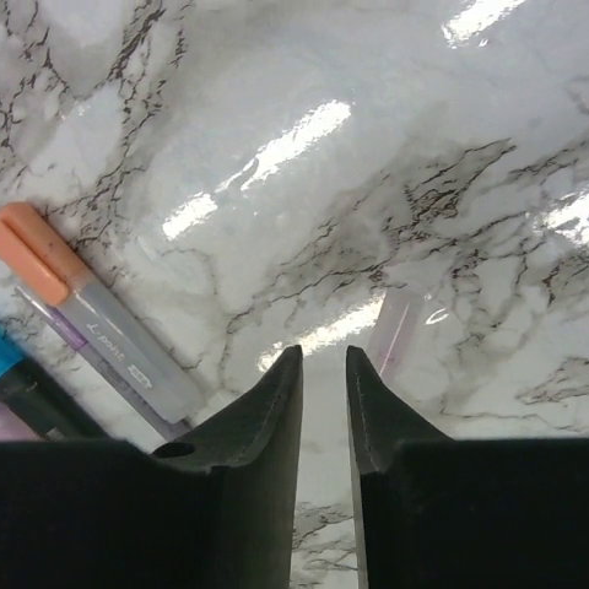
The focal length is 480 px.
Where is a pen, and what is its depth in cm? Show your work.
Pixel: (20, 236)
Edge pixels: (77, 329), (113, 296)
Apparent span = √((113 − 77)² + (329 − 296)²) = 49 px
Physical span ≈ 2.2 cm
Distance from the camera = focal length × physical span ÷ apparent span = 480 × 2.2 ÷ 49 = 21.6 cm
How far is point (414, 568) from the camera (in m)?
0.033
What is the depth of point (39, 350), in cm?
24.1
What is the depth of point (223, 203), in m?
0.189
